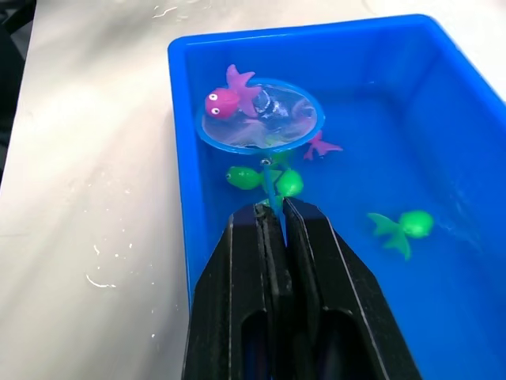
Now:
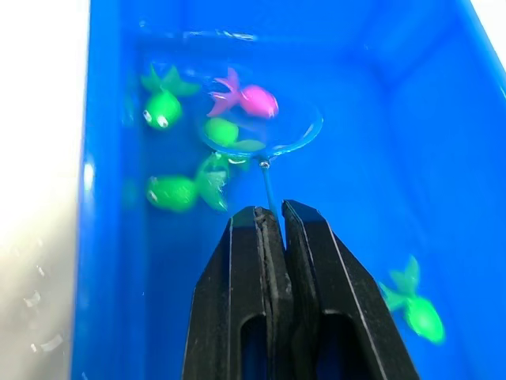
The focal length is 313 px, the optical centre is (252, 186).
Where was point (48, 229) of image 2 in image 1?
[156, 264]
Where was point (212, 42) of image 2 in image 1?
hidden
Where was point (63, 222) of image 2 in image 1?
[166, 257]
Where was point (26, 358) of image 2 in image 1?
[151, 357]
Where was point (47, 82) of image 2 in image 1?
[145, 160]
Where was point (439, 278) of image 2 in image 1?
[490, 274]
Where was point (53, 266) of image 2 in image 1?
[162, 290]
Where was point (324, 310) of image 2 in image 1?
on the gripper
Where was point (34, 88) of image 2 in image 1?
[137, 166]
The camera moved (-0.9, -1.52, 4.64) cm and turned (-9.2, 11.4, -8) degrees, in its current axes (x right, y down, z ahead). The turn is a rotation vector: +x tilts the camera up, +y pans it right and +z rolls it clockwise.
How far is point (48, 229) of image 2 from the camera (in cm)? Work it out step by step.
Match in image 1: (156, 264)
Lens distortion: small
Without the rotation = (156, 264) rotated by (9.2, -11.4, 8) degrees = (79, 197)
Parallax in y = 197 − 229 = -32 px
Pixels from centre = 197 − 186 = 11 px
Depth = (focal length × move down − pixels from centre × move ahead) ÷ parallax = (313 × (-1.52) − 11 × 4.64) ÷ (-32) = (-475.76 − 51.04) ÷ (-32) = -526.8 ÷ (-32) = 16.5 cm
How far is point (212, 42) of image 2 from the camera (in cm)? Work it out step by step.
Match in image 1: hidden, so can't triangulate
Depth by eye ≈ 19.6 cm
